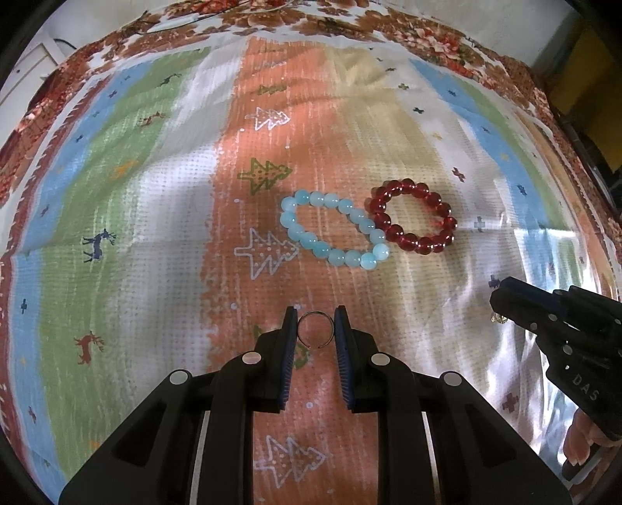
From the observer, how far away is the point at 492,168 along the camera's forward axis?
0.22 metres

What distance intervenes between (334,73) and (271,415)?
370 mm

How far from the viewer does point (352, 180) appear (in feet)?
0.60

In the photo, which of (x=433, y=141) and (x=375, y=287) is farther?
(x=433, y=141)

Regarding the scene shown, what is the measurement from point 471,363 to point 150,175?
11.75 inches

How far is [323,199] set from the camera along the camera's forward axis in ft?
0.57

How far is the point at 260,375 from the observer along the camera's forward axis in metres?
0.07

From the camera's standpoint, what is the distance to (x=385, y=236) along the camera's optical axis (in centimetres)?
16.7

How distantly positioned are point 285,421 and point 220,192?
16.0cm

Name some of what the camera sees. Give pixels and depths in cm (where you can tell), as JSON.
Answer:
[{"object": "thin silver ring", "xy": [316, 328]}, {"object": "light blue bead bracelet", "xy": [334, 229]}, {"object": "dark red bead bracelet", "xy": [411, 221]}, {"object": "striped cloth", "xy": [155, 194], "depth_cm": 15.3}]

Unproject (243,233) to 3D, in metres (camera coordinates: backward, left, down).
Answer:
(-0.156, 0.049, -0.016)

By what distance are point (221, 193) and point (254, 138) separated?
0.206 ft

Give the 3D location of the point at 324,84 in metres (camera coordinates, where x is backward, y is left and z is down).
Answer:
(-0.239, -0.012, -0.211)

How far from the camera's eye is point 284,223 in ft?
0.53

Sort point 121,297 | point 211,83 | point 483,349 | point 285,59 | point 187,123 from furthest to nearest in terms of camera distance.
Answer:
point 285,59 → point 211,83 → point 187,123 → point 483,349 → point 121,297

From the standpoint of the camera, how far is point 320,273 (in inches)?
6.00

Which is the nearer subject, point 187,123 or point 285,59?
point 187,123

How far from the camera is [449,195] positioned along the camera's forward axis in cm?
19.0
